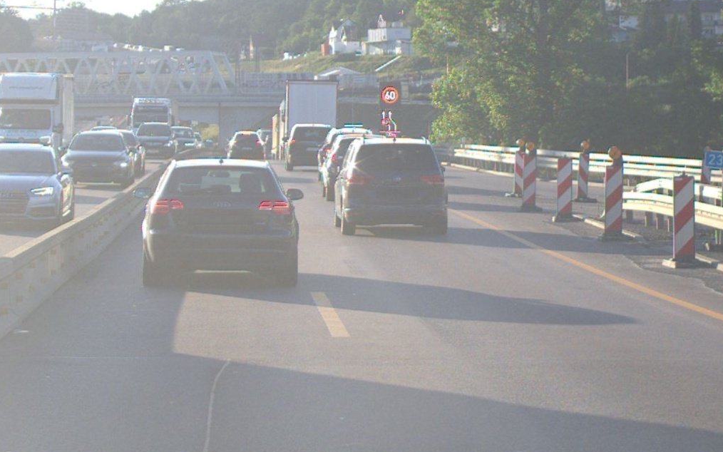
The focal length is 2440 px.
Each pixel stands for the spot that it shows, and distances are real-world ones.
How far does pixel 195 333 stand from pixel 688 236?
1978cm

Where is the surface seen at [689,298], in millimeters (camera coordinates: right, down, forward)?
(3467, 758, 26048)

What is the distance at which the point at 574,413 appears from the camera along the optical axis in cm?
1484

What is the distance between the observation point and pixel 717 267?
31785 millimetres

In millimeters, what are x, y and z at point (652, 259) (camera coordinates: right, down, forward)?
(4033, 454, 34013)

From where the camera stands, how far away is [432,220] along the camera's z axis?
39.9 meters

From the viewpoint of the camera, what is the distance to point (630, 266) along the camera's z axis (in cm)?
3190

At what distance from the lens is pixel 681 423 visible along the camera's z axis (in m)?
14.3

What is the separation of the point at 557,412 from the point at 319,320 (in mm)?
7406

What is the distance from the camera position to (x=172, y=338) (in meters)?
20.1

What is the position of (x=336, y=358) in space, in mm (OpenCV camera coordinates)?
(-187, 996, 18484)

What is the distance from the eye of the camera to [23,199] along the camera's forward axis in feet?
136

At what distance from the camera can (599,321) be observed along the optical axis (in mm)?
22407

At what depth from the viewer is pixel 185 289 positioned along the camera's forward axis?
26.3 m
